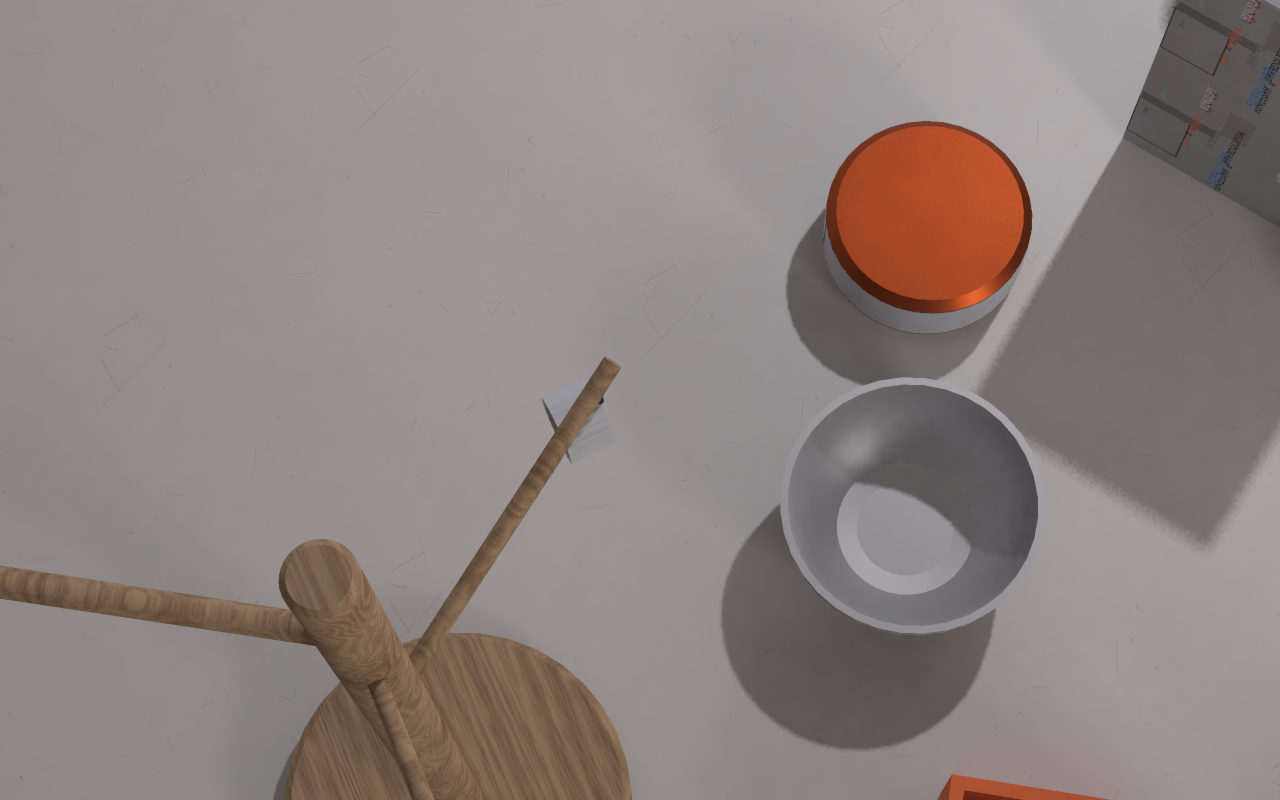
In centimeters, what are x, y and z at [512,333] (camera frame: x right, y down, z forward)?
(-5.4, -2.8, 106.5)

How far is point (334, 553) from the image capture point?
633 millimetres

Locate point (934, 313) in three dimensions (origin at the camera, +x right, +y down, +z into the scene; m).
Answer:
(0.120, -0.035, 1.032)

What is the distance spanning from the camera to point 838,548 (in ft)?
3.38

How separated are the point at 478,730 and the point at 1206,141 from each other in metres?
0.38

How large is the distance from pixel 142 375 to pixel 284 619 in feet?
1.30

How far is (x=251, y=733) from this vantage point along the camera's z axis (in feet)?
3.34

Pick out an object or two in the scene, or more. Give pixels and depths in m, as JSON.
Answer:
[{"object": "bowl", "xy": [912, 506], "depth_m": 1.035}]

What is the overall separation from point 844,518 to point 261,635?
392 millimetres

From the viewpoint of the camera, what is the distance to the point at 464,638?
3.322 feet

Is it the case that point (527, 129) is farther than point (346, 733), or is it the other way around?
point (527, 129)

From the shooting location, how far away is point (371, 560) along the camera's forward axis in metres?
1.04

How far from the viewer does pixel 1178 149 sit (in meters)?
1.06

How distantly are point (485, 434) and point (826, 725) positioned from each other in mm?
185

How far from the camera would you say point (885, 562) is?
1.03 meters

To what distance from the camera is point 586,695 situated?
3.297ft

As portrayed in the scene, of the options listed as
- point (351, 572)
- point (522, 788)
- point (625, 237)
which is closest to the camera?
point (351, 572)

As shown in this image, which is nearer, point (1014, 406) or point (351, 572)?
point (351, 572)
